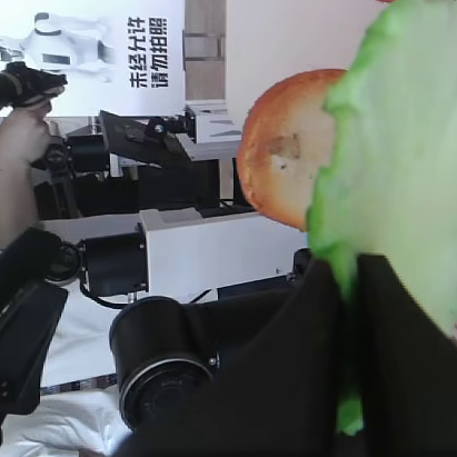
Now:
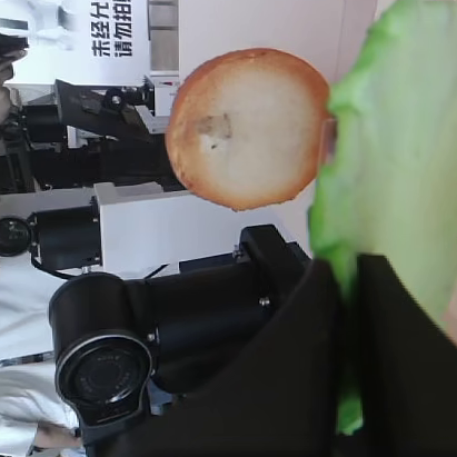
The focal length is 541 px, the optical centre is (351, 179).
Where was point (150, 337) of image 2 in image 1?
[212, 361]
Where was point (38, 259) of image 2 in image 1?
[86, 286]
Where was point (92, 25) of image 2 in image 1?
[130, 57]
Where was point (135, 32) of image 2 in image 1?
[170, 64]
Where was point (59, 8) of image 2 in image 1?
[99, 42]
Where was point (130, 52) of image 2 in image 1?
[166, 83]
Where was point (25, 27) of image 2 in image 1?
[66, 61]
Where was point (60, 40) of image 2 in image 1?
[100, 73]
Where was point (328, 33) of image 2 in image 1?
hidden
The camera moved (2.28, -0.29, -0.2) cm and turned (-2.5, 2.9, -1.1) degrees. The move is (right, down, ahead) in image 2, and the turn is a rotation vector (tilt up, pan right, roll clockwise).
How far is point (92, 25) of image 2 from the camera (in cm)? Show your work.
Match in image 1: (130, 57)
Lens distortion: small
With the camera's turn undone = (130, 57) rotated by (2.5, -2.9, 1.1) degrees = (97, 24)
Disparity in x = 97 - 92 = 5 px, too small to triangulate
Depth: about 257.4 cm
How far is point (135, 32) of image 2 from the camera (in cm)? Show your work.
Match in image 1: (170, 64)
Lens distortion: small
With the camera's turn undone = (170, 64) rotated by (2.5, -2.9, 1.1) degrees = (139, 33)
Disparity in x = 139 - 135 = 4 px, too small to triangulate
Depth: about 268.8 cm
